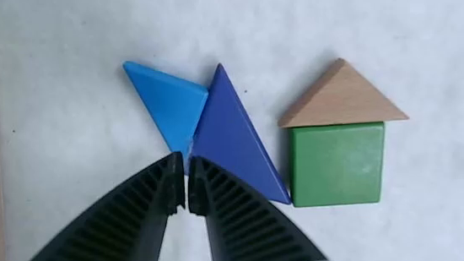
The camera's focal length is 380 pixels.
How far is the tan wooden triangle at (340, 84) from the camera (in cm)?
14.0
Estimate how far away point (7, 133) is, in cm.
16.1
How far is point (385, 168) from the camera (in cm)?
15.8
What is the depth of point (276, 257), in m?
0.085
